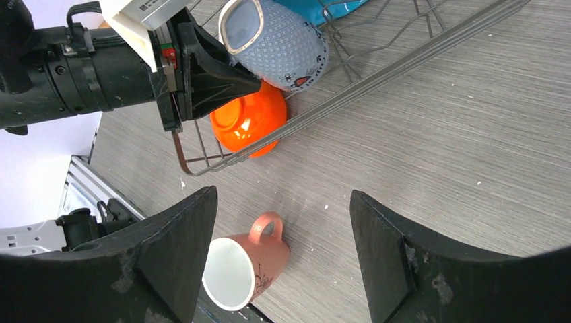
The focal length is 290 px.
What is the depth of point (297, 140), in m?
0.408
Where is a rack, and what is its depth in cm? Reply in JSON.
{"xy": [437, 23], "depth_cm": 32.3}
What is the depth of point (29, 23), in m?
0.167
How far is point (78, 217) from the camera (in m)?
0.486
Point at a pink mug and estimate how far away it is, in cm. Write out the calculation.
Pixel: (248, 256)
Edges: (233, 235), (263, 291)
Apparent span = √((263 - 233)² + (291 - 235)²) = 64 px
True span ≈ 7.1 cm
Distance = focal length × true span / apparent span = 290 × 7.1 / 64 = 32.2 cm
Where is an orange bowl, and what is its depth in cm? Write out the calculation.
Pixel: (252, 114)
Edges: (217, 137), (283, 97)
Apparent span = √((283 - 217)² + (137 - 97)²) = 77 px
True span ≈ 10.2 cm
Distance = focal length × true span / apparent span = 290 × 10.2 / 77 = 38.4 cm
